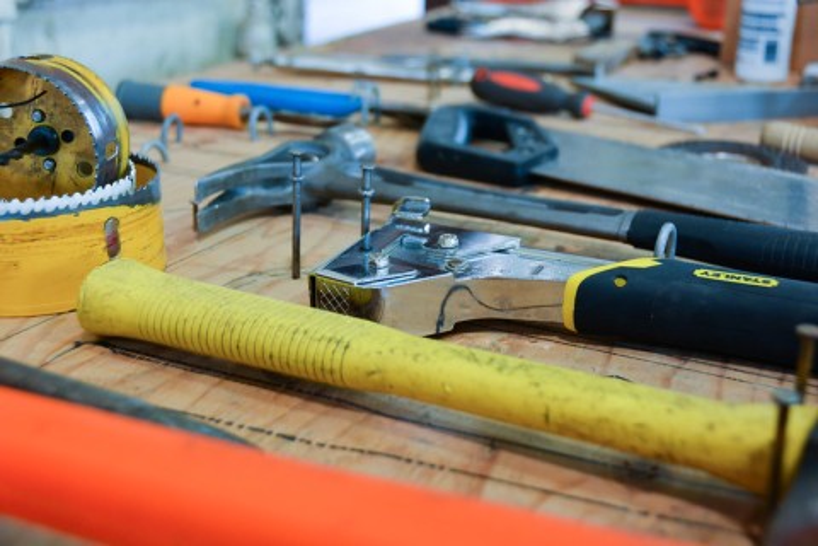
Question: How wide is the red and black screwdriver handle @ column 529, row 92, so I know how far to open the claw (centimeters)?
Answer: approx. 3.1 centimeters

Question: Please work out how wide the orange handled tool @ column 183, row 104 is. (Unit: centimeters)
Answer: approx. 2.9 centimeters

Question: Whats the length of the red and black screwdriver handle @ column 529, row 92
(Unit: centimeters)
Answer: approx. 10.5 centimeters

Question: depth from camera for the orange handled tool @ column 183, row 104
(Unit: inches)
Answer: approx. 46.7 inches

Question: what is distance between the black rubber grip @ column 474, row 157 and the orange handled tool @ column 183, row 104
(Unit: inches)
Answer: approx. 10.3 inches

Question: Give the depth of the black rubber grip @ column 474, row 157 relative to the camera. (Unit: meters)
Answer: approx. 1.065 meters

